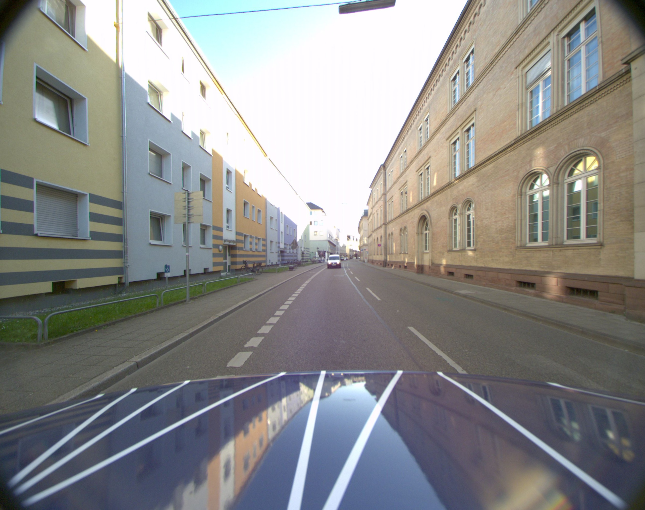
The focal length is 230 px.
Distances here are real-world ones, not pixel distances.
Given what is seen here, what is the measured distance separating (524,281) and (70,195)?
48.3ft

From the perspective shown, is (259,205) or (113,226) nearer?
(113,226)

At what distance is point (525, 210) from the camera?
854 centimetres

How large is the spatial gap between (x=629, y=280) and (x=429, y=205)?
12381 millimetres

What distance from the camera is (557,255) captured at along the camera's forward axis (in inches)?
283

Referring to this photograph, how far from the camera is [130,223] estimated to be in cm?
814

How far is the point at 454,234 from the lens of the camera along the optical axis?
45.5 ft

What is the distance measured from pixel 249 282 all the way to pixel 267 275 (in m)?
4.72

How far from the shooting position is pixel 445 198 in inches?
571

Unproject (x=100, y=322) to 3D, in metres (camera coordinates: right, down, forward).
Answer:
(-5.02, 1.45, 5.10)

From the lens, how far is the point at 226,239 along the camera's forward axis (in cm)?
1546

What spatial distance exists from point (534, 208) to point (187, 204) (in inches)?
486

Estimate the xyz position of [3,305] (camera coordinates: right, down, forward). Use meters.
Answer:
(-7.10, 1.07, 5.02)

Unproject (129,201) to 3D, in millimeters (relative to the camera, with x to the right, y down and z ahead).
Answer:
(-6956, -2004, 8123)

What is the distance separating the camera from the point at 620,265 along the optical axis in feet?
18.4

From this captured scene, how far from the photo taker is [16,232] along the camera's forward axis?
16.8ft

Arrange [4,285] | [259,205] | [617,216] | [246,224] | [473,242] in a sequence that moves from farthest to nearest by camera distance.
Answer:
[259,205] → [246,224] → [473,242] → [617,216] → [4,285]

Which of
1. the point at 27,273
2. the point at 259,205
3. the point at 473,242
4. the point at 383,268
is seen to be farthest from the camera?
the point at 383,268

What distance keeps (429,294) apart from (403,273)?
1077cm

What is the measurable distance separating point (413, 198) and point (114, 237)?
20.2m

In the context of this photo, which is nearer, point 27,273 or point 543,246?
point 27,273

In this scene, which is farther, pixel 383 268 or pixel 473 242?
pixel 383 268

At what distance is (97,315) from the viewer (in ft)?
17.4
